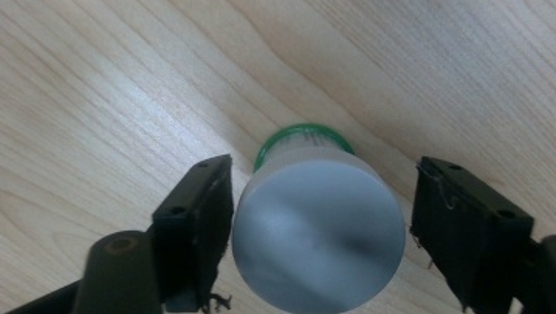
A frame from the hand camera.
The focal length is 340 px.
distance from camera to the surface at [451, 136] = 4.9 in.
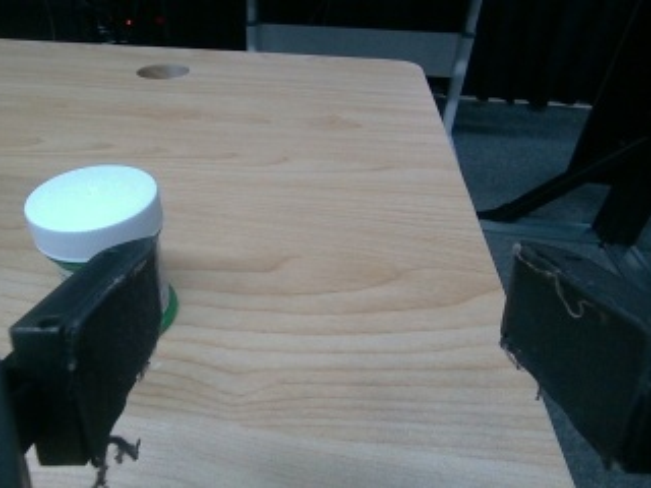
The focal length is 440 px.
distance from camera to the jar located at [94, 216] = 5.0 in.
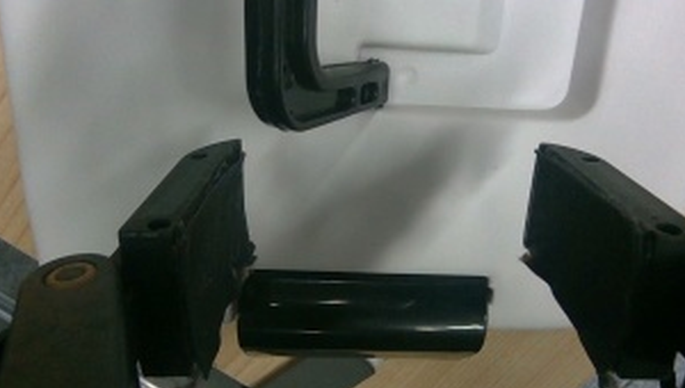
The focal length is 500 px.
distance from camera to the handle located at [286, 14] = 3.0 in.
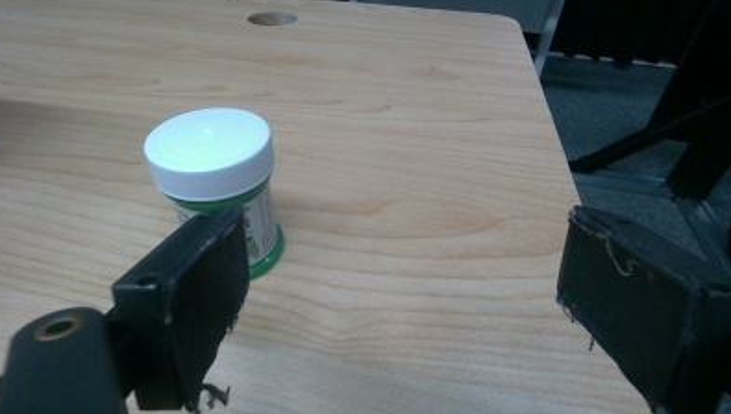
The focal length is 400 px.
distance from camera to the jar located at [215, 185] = 4.9 in.
